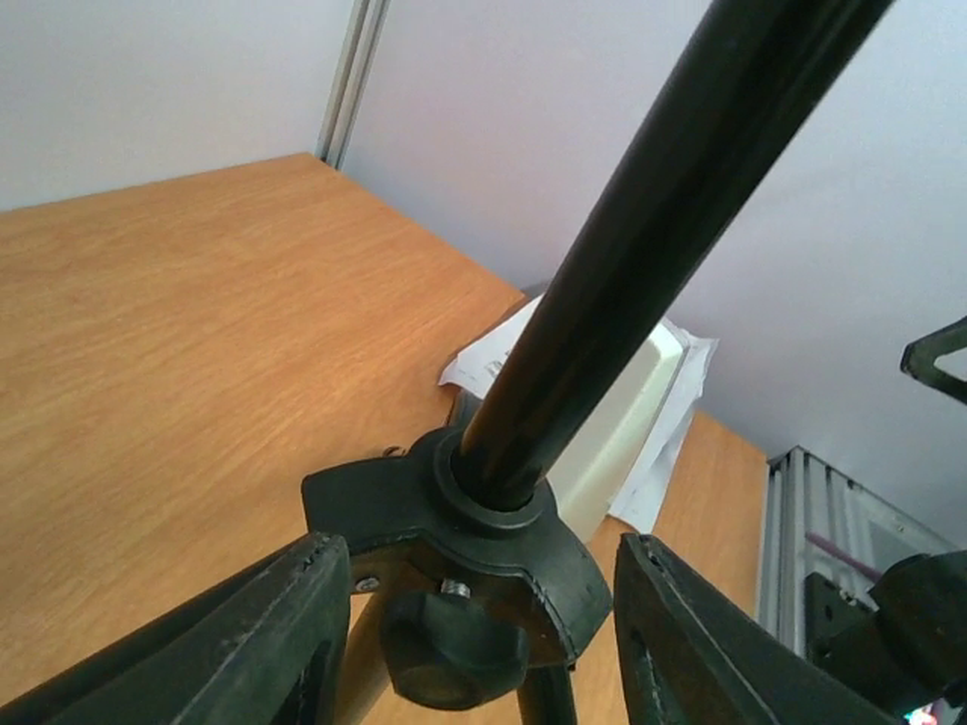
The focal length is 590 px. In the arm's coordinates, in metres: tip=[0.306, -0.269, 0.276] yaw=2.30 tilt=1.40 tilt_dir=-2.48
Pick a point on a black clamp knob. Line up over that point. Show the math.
Black clamp knob: pixel (455, 657)
Spot straight below the gripper: (455, 607)
Gap right in the image ≈ 0.001 m
Gap up in the image ≈ -0.009 m
Image right, in the arm's axes = (cos(yaw), sin(yaw)) = (cos(2.30), sin(2.30)) = (-0.666, 0.746)
Image up, in the arm's axes = (-sin(yaw), cos(yaw)) = (-0.746, -0.666)
Move = gap right × image right + gap up × image up = 0.001 × (-0.666, 0.746) + (-0.009) × (-0.746, -0.666) = (0.006, 0.007) m
Goal = tip + move = (0.306, -0.269) + (0.006, 0.007) = (0.312, -0.262) m
Distance to move = √(0.006² + 0.007²) = 0.009 m
Lined up already (within 0.02 m)? 0.009 < 0.02, so yes
